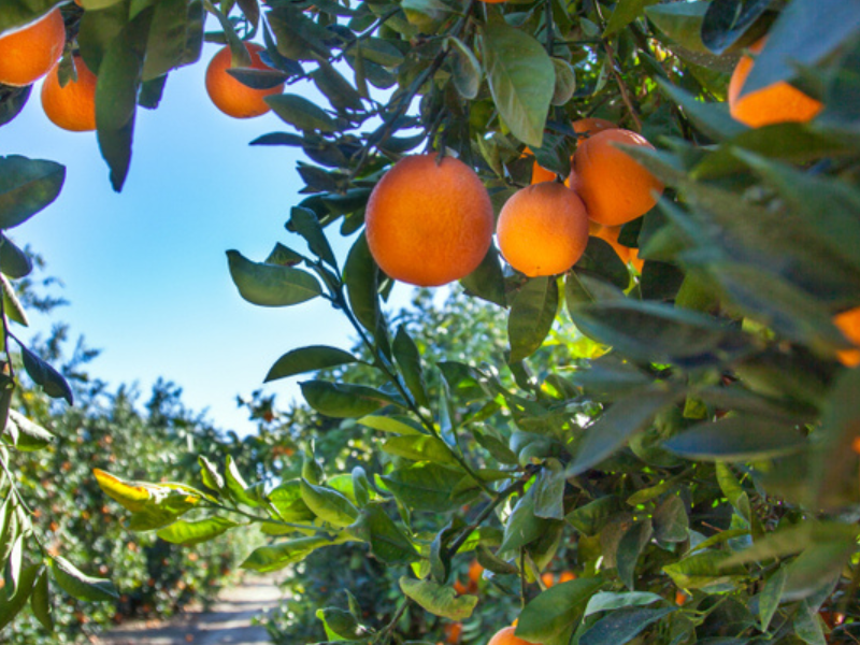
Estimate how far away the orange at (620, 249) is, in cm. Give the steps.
Edges: (593, 222), (643, 266)
True size: about 8.3 cm
Apparent size = sqrt((643 - 593)^2 + (266 - 222)^2) = 67 px
Focal length: about 830 px
Depth = focal length * true size / apparent size = 830 * 8.3 / 67 = 102.8 cm
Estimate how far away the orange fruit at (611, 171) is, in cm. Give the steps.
Edges: (616, 128), (616, 226)
True size: about 10.2 cm
Apparent size = 226 - 128 = 98 px
Depth = focal length * true size / apparent size = 830 * 10.2 / 98 = 86.4 cm
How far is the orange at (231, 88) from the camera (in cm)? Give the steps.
Edges: (205, 86), (283, 86)
True size: about 11.1 cm
Apparent size = 283 - 205 = 78 px
Depth = focal length * true size / apparent size = 830 * 11.1 / 78 = 118.1 cm
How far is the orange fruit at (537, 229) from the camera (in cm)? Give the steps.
Edges: (543, 181), (543, 277)
True size: about 10.0 cm
Apparent size = 277 - 181 = 96 px
Depth = focal length * true size / apparent size = 830 * 10.0 / 96 = 86.5 cm
